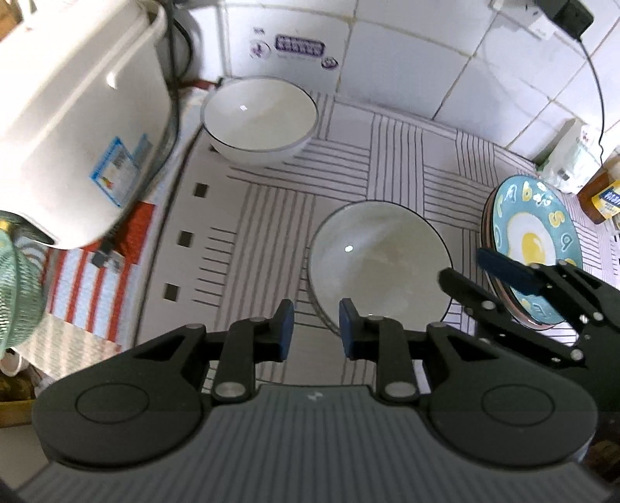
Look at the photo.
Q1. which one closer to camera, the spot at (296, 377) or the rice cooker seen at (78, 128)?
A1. the rice cooker seen at (78, 128)

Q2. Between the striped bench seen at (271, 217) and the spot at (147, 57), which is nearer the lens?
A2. The spot at (147, 57) sits closer.

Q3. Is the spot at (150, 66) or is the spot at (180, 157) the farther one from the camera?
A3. Looks like the spot at (180, 157).

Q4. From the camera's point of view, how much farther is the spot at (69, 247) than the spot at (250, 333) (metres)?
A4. by 0.131 metres

